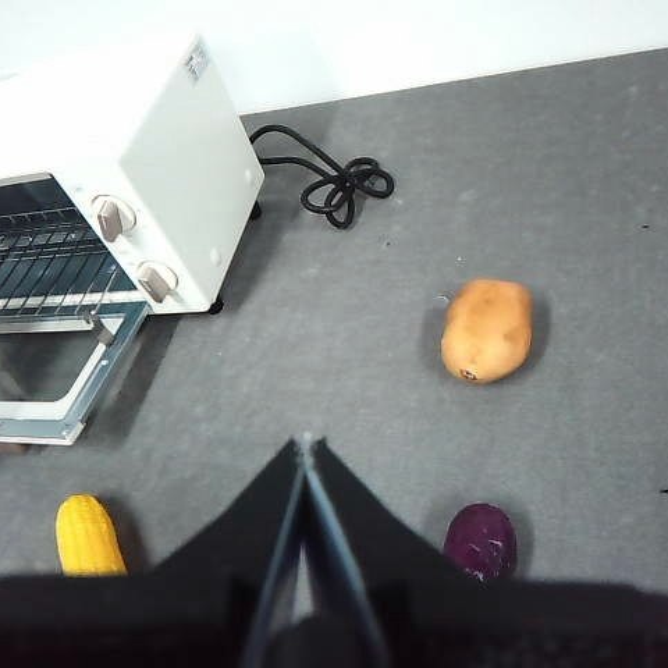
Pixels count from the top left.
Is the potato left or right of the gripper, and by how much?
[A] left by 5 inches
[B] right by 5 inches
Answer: B
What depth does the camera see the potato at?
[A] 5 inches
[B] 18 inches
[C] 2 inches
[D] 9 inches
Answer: B
